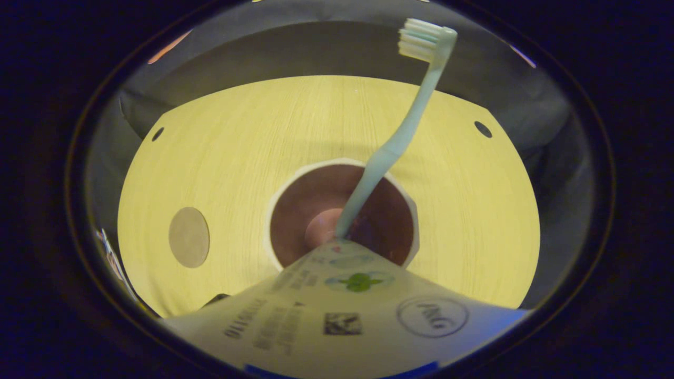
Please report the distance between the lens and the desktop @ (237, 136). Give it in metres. 0.216 metres
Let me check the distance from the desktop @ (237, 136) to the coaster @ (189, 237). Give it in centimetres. 18.2 centimetres
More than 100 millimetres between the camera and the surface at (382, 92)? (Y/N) Y
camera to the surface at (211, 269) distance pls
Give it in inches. 6.3 inches
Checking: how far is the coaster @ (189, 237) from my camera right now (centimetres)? 16.7 centimetres
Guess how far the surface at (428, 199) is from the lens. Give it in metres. 0.197 metres
